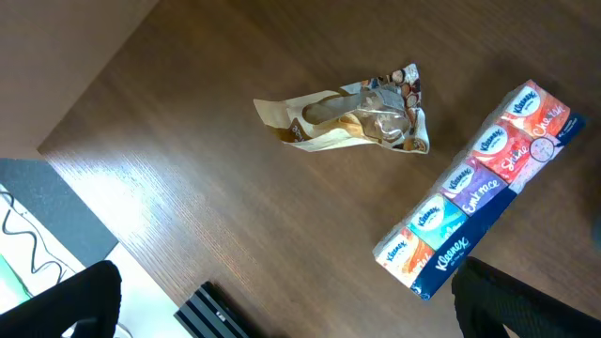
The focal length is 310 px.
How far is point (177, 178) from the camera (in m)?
0.454
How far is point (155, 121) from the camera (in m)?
0.464
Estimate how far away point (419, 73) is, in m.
0.410
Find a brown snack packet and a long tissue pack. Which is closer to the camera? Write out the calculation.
Brown snack packet: pixel (370, 113), depth: about 36.7 cm
Long tissue pack: pixel (531, 126), depth: about 33.0 cm
Depths: 33.0 < 36.7
Closer: long tissue pack
